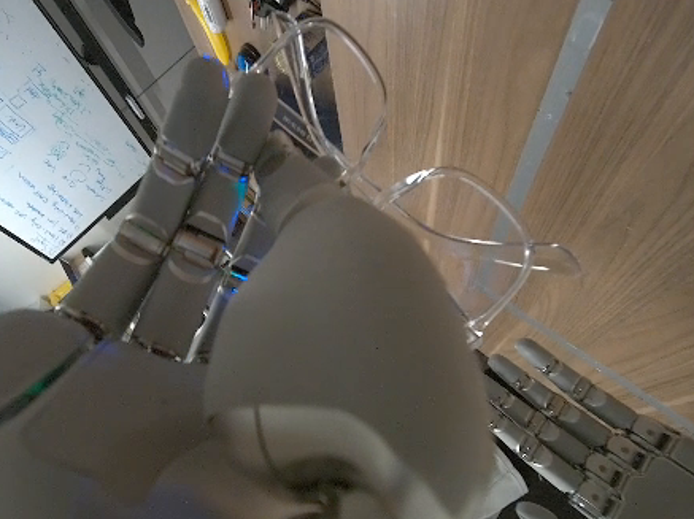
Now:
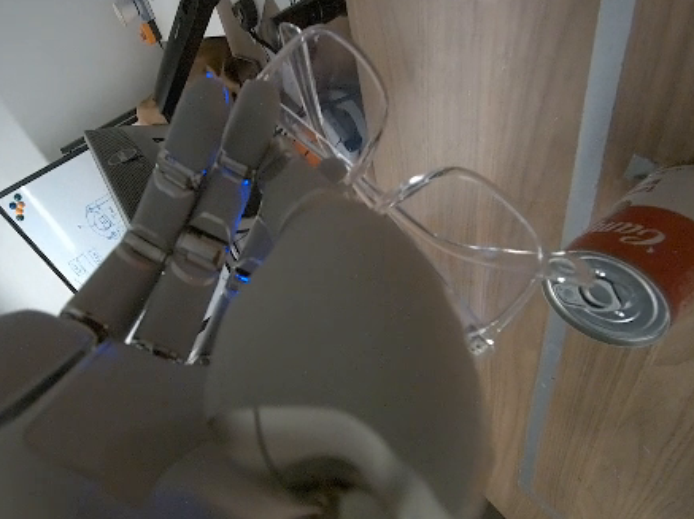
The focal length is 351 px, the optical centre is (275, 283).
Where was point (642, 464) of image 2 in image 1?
[676, 198]
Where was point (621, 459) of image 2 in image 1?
[640, 203]
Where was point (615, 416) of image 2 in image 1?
[661, 128]
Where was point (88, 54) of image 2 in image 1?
out of view
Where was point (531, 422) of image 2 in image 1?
[507, 199]
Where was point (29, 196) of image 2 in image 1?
out of view
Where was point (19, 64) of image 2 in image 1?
out of view
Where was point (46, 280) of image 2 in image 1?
out of view
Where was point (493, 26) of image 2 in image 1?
out of view
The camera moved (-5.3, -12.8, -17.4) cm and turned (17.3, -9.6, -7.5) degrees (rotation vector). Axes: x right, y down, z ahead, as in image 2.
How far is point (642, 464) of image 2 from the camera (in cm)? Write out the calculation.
Match in image 1: (676, 198)
Lens distortion: small, but non-square pixels can throw off triangulation
Estimated depth ≈ 39.4 cm
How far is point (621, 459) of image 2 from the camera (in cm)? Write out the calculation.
Match in image 1: (640, 203)
Lens distortion: small, but non-square pixels can throw off triangulation
Estimated depth ≈ 41.6 cm
